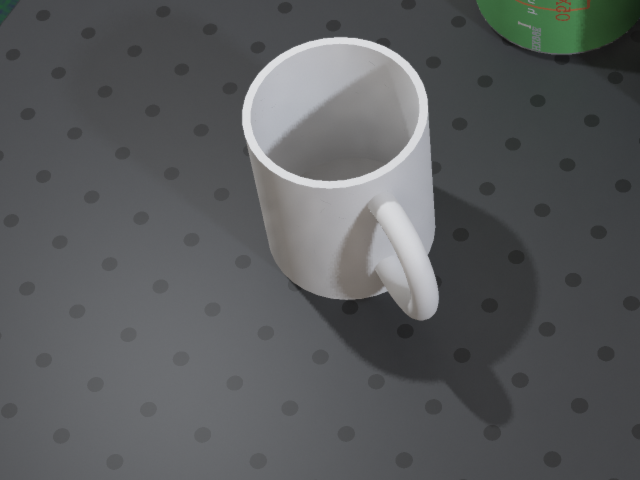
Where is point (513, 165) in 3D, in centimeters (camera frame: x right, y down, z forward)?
(7.8, -3.0, 68.1)

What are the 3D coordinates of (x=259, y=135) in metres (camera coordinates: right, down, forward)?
(-0.023, -0.039, 0.630)

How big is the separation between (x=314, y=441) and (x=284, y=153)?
4.53 inches

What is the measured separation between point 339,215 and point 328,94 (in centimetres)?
6.5

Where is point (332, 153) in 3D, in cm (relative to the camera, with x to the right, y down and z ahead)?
(0.5, -3.5, 68.1)

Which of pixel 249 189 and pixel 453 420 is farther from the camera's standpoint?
pixel 249 189

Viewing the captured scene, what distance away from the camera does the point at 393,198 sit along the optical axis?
59.8 cm

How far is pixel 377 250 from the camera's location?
0.63 meters

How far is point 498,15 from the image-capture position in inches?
27.62

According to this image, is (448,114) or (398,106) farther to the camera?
(448,114)

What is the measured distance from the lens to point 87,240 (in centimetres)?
68.1

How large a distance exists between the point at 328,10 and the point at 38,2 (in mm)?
130

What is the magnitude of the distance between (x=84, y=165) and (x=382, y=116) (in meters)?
0.13

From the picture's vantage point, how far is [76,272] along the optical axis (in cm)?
67.3

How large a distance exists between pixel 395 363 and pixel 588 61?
16.1 centimetres

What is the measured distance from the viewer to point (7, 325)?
0.66 metres

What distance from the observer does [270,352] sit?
64.6 cm

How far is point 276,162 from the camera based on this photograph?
659mm

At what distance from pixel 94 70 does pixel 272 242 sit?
5.15 inches

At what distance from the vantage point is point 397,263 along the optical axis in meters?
0.64

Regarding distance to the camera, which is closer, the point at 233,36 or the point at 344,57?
the point at 344,57
